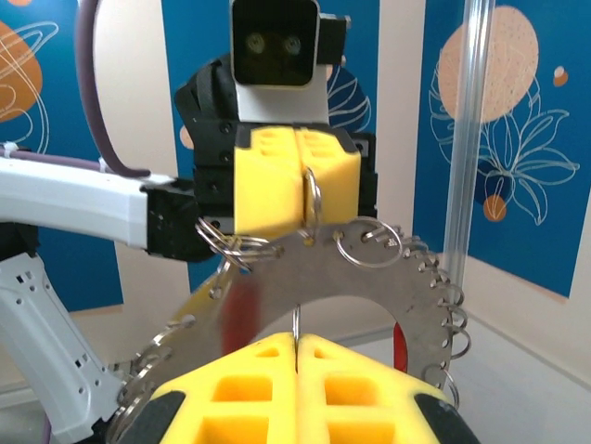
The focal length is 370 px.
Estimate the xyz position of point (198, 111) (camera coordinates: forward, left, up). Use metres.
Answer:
(0.258, 0.069, 0.079)

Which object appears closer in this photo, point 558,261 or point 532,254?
point 558,261

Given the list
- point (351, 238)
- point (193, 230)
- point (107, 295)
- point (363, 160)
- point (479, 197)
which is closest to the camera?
point (351, 238)

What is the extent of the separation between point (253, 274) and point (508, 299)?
33.74 inches

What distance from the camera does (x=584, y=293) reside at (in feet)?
2.15

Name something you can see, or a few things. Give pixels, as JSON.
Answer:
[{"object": "keyring", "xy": [365, 264]}, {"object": "red key", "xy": [399, 346]}]

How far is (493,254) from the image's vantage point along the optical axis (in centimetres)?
83.6

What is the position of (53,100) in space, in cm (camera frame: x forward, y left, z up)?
(57.6, 38.8, 19.4)

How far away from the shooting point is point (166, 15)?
601mm

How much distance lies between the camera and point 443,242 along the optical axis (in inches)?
36.27

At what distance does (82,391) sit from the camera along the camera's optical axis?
37.6 cm

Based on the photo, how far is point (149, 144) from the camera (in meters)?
0.64

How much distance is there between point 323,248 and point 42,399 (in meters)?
0.40

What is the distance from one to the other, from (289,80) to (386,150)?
0.65 meters

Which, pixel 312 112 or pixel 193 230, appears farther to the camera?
pixel 193 230

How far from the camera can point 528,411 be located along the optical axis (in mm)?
577

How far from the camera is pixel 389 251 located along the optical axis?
11.9cm

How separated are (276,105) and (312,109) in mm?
21
